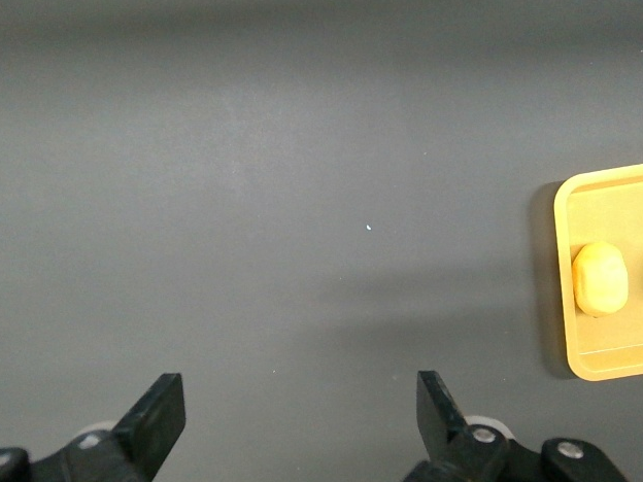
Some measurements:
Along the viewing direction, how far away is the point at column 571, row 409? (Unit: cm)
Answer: 53.2 centimetres
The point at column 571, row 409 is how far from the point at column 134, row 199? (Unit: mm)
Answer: 643 millimetres
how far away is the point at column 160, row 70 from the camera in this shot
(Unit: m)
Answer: 0.489 metres
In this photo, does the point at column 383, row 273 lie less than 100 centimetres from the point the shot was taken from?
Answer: yes
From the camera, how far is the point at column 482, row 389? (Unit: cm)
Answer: 53.0 centimetres
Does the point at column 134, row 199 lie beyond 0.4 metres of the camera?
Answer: yes
